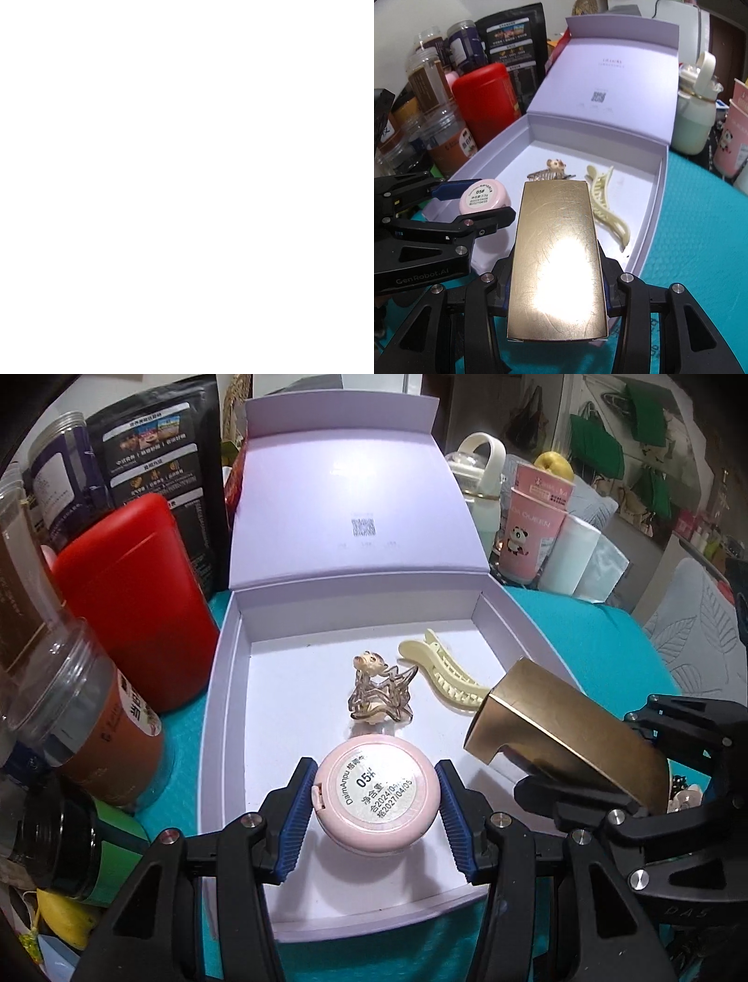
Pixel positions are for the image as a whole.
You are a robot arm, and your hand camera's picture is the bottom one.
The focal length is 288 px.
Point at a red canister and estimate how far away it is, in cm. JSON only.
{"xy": [136, 598], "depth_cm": 12.2}
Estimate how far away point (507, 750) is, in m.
0.108
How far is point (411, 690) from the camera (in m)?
0.213
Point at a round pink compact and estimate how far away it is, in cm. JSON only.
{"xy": [376, 796], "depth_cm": 9.8}
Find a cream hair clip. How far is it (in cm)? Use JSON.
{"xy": [445, 675], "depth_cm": 20.5}
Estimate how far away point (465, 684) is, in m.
0.199
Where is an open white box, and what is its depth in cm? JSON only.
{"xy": [224, 673], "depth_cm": 15.9}
